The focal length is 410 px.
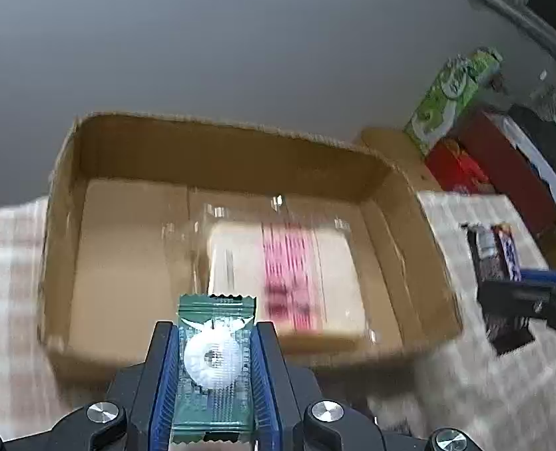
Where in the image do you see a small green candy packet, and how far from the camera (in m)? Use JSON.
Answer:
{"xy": [213, 366], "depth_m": 0.111}

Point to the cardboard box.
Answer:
(70, 213)

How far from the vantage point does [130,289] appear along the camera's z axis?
247 mm

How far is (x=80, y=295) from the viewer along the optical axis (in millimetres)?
230

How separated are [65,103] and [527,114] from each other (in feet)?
3.945

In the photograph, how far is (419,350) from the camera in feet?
0.761

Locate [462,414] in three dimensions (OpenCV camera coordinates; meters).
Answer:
(0.156, 0.151, 0.285)

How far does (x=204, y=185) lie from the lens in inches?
12.53

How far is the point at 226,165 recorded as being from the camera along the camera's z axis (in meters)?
0.310

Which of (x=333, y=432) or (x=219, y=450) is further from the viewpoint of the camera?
(x=219, y=450)

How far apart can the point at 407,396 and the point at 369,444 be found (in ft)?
0.781

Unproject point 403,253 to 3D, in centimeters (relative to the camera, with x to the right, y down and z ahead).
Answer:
(10.2, 2.2, 32.3)

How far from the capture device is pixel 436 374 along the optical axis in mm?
301

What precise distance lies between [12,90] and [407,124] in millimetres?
916

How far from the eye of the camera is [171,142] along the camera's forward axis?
283 mm

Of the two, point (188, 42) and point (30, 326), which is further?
point (188, 42)

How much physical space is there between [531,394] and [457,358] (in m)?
0.110

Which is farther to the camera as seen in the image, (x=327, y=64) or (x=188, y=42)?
(x=327, y=64)

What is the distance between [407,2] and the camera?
706mm
